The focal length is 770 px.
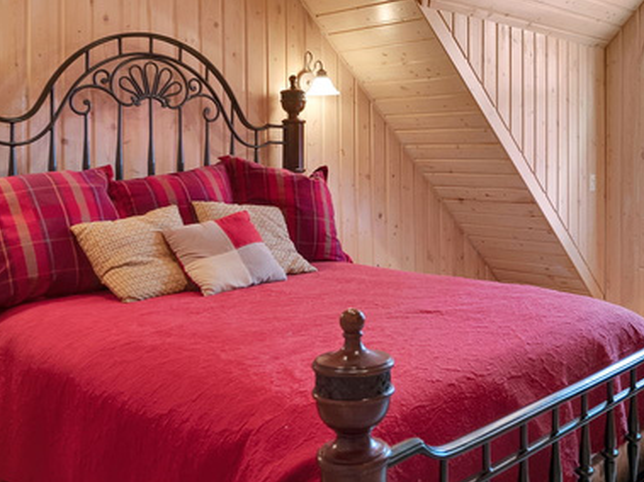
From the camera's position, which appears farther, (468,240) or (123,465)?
(468,240)

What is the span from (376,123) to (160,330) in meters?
2.41

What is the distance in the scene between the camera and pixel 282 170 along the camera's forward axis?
3540mm

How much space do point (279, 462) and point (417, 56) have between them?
2.59 meters

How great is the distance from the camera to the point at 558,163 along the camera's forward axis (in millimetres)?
4231

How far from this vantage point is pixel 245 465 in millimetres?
1497

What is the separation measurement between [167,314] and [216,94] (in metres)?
1.59

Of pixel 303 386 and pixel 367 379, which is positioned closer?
pixel 367 379

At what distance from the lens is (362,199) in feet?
13.9

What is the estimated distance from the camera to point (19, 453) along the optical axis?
222 cm

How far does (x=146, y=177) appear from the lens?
331 centimetres

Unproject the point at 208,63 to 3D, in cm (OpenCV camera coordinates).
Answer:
(-50, -83, 360)

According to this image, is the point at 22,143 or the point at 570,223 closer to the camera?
the point at 22,143

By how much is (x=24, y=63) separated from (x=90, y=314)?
1.24m

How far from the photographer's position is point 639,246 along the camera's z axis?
4.47 metres

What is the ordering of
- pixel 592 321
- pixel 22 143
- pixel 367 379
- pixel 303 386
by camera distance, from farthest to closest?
pixel 22 143 → pixel 592 321 → pixel 303 386 → pixel 367 379

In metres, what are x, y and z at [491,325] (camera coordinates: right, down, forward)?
(0.47, 0.22, 2.10)

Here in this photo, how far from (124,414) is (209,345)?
0.25 metres

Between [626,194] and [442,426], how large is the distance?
11.0ft

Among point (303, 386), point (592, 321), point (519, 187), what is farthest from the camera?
point (519, 187)

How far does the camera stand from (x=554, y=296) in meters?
2.44

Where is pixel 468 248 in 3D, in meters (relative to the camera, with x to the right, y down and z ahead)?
(0.94, 0.04, 4.82)

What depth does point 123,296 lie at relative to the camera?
2.62 metres
